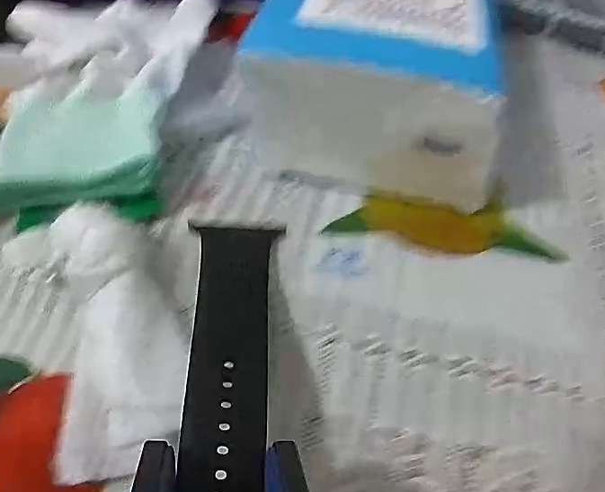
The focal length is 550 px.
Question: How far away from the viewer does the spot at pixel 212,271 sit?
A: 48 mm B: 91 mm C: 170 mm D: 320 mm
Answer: C

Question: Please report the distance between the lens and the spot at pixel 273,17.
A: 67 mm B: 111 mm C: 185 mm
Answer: C

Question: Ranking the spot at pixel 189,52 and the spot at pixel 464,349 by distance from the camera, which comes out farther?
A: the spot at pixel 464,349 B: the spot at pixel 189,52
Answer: B

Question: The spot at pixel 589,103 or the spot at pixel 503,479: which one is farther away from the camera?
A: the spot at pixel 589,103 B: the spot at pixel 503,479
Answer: A

